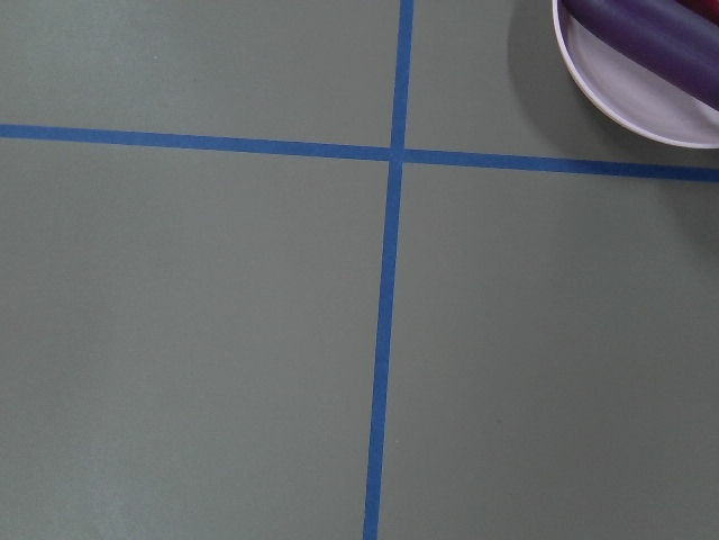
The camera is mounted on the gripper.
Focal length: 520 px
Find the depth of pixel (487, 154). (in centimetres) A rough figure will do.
37 centimetres, roughly.
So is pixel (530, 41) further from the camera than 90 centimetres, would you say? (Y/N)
N
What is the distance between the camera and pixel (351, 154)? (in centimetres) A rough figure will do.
It's about 38 centimetres away.
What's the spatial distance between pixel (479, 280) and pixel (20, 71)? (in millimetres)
Around 372 millimetres.
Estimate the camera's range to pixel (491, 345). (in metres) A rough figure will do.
I'd say 0.37 metres.
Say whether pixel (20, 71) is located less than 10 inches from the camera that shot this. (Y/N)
N
